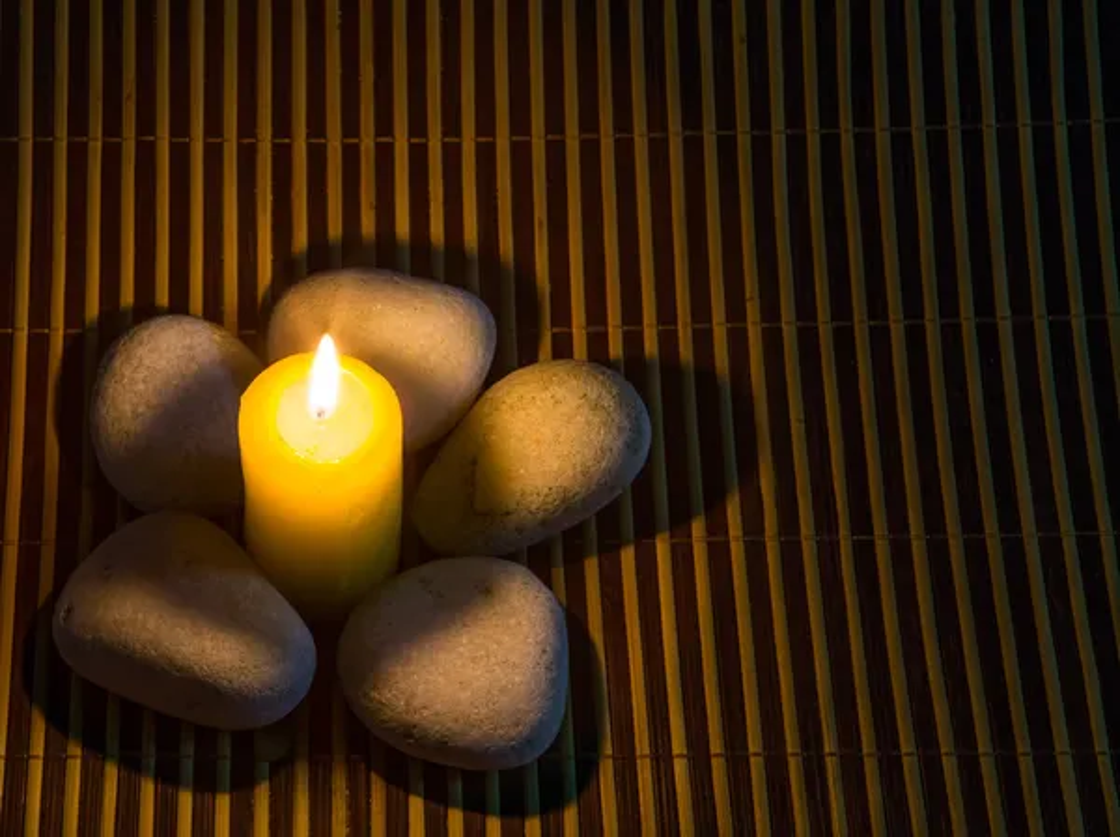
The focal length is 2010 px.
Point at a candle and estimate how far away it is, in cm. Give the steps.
Position in the image: (323, 479)
Endpoints: (323, 337), (327, 613)
Size in the image = √((327 - 323)² + (613 - 337)²) = 276 px
Physical size ≈ 8.0 cm
Depth = focal length × physical size / size in the image = 2010 × 8.0 / 276 = 58.3 cm
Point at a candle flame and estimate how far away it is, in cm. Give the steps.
Position in the image: (323, 380)
Endpoints: (320, 419), (329, 335)
Size in the image = √((329 - 320)² + (419 - 335)²) = 84 px
Physical size ≈ 2.4 cm
Depth = focal length × physical size / size in the image = 2010 × 2.4 / 84 = 57.4 cm
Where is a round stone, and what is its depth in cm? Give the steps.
Position in the image: (185, 626)
Endpoints: (73, 572), (310, 684)
Size in the image = √((310 - 73)² + (684 - 572)²) = 262 px
Physical size ≈ 7.9 cm
Depth = focal length × physical size / size in the image = 2010 × 7.9 / 262 = 60.6 cm
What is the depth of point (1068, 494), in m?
0.698
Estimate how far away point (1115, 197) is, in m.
0.733
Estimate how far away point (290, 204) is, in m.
0.725
